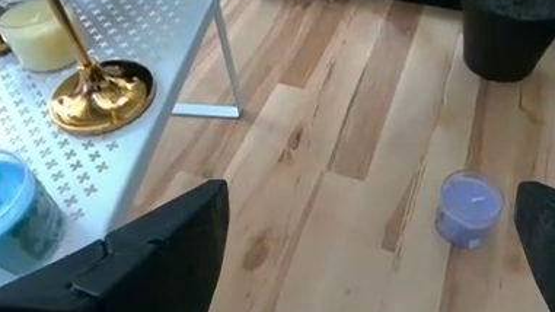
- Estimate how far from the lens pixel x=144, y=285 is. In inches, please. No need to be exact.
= 3
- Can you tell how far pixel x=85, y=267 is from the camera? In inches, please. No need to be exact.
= 3
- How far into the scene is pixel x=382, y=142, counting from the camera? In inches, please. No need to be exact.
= 19
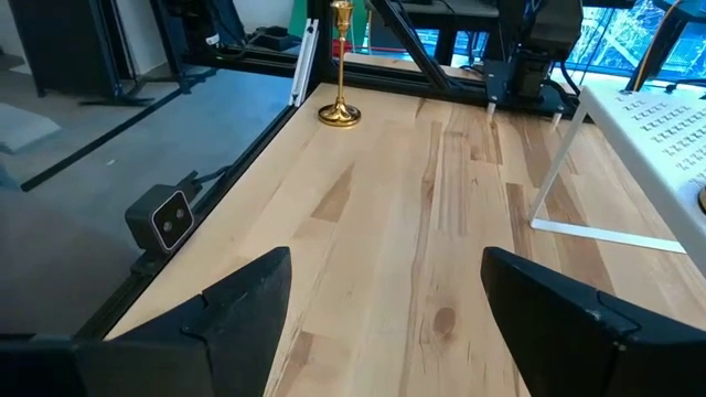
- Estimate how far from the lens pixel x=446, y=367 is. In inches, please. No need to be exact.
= 10
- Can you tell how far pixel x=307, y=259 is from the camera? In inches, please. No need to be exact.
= 13
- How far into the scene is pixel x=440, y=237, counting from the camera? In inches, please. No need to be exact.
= 15
